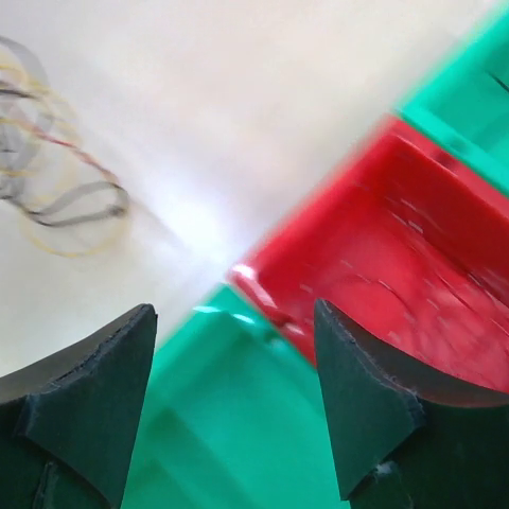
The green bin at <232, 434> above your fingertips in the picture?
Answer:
no
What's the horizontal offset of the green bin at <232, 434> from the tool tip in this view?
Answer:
left 4 millimeters
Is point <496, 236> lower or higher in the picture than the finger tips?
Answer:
higher
